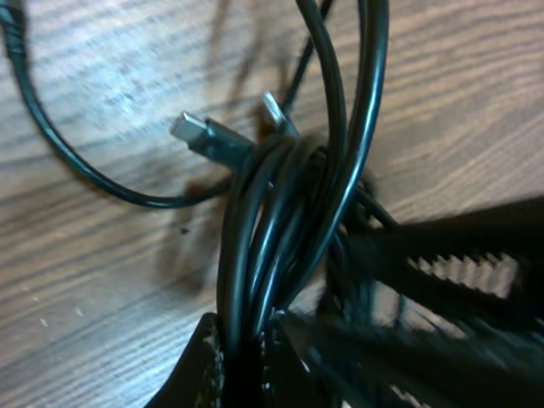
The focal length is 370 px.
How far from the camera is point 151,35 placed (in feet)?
0.479

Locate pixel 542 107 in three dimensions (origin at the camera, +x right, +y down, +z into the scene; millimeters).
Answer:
(173, -62, 246)

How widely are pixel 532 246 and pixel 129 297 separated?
144 millimetres

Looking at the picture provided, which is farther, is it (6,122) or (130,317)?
(130,317)

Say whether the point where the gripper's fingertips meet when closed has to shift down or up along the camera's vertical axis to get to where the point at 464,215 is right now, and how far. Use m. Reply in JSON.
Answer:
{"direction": "up", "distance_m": 0.030}

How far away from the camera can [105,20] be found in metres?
0.139

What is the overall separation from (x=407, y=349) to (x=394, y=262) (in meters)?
0.057

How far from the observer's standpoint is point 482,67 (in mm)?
221

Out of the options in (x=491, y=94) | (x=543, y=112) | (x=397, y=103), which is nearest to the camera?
(x=397, y=103)

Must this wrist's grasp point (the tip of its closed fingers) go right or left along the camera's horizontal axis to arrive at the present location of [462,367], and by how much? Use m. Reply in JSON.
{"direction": "right", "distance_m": 0.047}

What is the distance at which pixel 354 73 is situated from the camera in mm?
186

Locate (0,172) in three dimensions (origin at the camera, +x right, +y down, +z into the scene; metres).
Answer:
(-0.100, -0.011, 0.128)

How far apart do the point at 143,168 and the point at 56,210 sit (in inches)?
1.45

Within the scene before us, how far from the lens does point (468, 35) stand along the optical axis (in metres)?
0.215

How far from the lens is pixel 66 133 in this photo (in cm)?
13.6

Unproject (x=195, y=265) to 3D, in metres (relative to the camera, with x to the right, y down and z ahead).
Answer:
(-0.034, 0.027, 0.161)

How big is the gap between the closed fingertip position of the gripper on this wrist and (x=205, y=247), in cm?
7.2

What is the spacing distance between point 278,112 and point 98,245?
97mm

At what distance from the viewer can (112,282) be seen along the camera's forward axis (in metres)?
0.147

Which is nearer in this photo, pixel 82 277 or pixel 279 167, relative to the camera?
pixel 279 167

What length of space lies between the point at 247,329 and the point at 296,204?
34mm

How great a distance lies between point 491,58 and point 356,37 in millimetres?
95

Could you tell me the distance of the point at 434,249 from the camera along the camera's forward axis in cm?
13.0

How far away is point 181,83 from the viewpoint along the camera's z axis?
152mm

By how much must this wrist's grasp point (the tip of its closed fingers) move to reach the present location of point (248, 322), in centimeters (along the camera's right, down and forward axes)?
(0.1, -0.7, -1.1)

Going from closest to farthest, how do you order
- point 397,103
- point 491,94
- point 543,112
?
point 397,103 < point 491,94 < point 543,112
